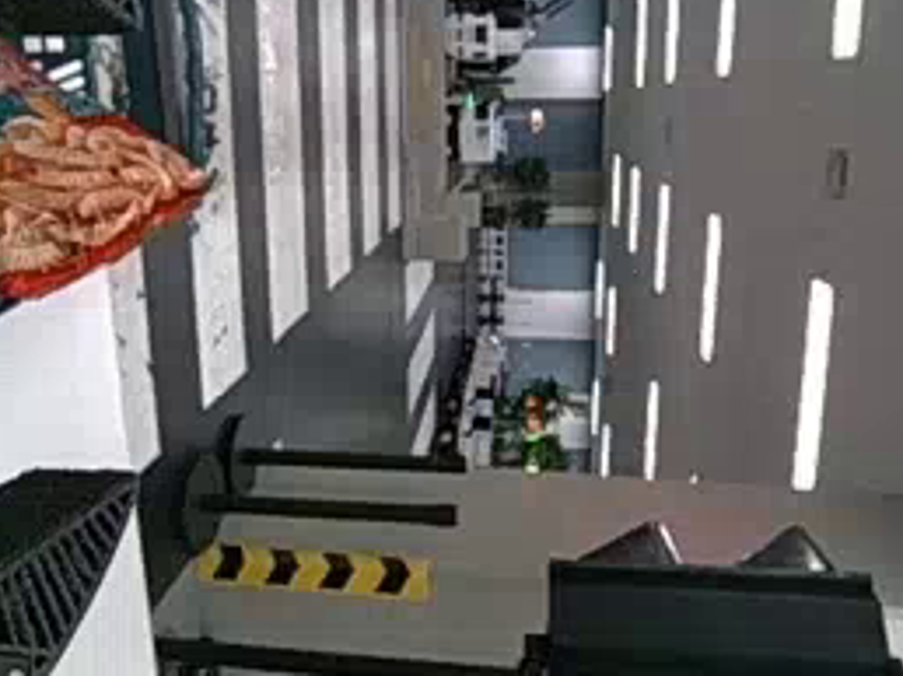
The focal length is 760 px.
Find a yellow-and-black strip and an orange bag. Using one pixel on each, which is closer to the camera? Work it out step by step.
Yellow-and-black strip: pixel (365, 576), depth ~ 248.9 cm
Orange bag: pixel (5, 190), depth ~ 28.4 cm
Depths: 28.4 < 248.9
Answer: orange bag
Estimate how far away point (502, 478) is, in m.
3.143
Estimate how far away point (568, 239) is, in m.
12.543
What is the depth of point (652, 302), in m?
9.071
